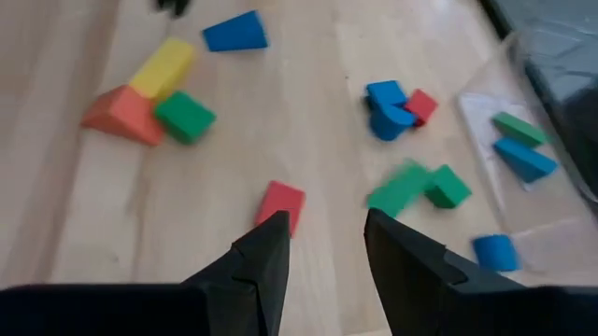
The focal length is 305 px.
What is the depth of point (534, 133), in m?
0.36
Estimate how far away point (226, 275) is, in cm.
6.1
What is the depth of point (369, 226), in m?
0.10
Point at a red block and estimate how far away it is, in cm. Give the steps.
Location: (279, 202)
Edge pixels: (261, 201), (300, 214)
Span in the image = sqrt((300 - 261)^2 + (214 - 201)^2) = 41 px
True span: about 3.1 cm
Distance from the camera = focal length * true span / span in the image = 305 * 3.1 / 41 = 23.1 cm
